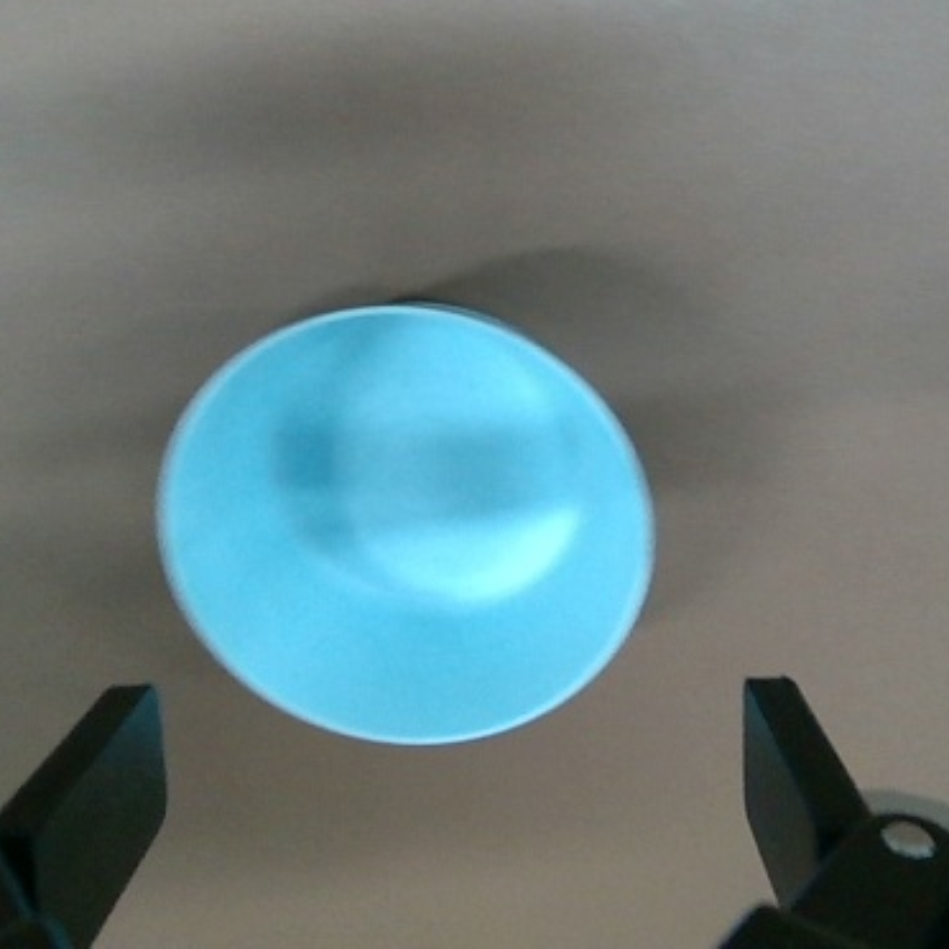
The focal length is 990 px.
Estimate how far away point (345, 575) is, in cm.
29.4
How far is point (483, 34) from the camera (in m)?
0.253
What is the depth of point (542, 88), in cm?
25.6
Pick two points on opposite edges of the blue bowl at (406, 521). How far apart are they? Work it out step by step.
Real size ≈ 12.4 cm
Edges: (159, 524), (651, 524)
Apparent size = 651 − 159 = 492 px
